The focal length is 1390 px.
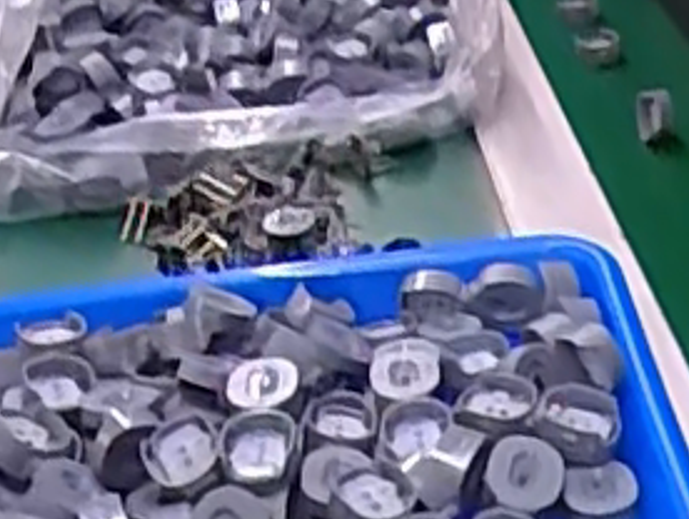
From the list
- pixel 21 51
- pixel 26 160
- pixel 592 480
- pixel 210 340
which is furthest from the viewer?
pixel 21 51

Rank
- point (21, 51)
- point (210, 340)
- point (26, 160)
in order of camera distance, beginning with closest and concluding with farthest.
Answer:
point (210, 340)
point (26, 160)
point (21, 51)

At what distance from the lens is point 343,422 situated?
1.642ft

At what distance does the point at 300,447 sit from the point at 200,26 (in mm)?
371

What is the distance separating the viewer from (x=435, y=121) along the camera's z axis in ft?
2.339

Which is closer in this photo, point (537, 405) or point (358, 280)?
point (537, 405)

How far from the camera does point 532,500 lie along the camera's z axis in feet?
1.510

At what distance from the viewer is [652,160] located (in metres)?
0.707

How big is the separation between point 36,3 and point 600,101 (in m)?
0.327

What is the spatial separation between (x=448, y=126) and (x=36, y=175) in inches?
8.13

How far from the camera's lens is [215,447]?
18.77 inches

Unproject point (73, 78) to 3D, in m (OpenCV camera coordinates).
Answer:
(-0.136, -0.092, 0.712)

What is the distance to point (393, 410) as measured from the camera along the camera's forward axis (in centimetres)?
49.6

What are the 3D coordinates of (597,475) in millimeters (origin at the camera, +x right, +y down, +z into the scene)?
(85, 73, 469)

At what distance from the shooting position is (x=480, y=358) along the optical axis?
0.521 m

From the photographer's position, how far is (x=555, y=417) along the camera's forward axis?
0.481m

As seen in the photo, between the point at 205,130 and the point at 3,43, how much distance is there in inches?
6.35

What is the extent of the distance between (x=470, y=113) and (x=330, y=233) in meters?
0.145

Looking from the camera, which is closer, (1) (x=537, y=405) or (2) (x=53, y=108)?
(1) (x=537, y=405)

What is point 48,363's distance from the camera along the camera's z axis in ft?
1.744

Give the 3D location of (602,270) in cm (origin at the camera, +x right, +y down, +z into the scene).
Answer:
(10.3, 0.5, 55.1)

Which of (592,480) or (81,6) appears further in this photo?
(81,6)

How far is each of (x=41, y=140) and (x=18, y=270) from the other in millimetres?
70
